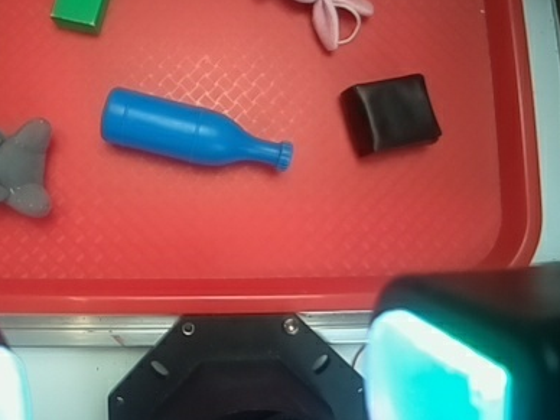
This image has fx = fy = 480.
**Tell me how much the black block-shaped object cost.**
Can't tell from the photo.

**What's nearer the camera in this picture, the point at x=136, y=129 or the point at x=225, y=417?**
point at x=225, y=417

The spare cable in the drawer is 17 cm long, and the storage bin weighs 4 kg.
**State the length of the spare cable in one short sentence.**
The spare cable is 17 cm long.

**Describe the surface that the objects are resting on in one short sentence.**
The objects are on a red tray with a textured surface.

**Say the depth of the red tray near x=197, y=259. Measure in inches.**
11.0

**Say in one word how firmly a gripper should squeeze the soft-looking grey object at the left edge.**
Gently

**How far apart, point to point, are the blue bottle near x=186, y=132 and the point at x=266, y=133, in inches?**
2.2

